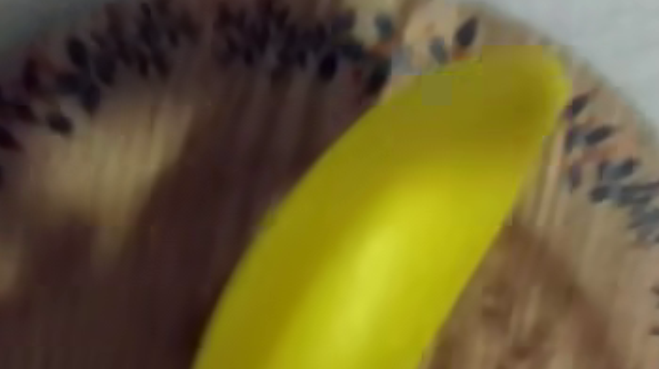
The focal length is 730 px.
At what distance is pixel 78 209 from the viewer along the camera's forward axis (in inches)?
8.89

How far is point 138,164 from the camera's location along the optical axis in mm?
227

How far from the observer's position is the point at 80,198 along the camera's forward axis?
0.740 feet

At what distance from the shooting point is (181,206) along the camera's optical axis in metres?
0.230

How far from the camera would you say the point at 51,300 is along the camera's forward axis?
226 millimetres

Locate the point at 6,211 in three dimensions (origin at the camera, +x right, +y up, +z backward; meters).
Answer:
(-0.106, -0.008, -0.223)

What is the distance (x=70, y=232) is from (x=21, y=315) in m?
0.034

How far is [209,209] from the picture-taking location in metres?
0.231

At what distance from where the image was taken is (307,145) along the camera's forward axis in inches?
9.17

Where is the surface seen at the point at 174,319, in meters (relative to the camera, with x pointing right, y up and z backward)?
(-0.051, -0.044, -0.233)

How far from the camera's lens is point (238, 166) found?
0.231 m

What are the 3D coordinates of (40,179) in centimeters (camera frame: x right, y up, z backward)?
(-9.3, 0.2, -22.4)

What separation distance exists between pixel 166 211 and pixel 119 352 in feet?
0.166

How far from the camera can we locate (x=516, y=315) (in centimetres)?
25.0
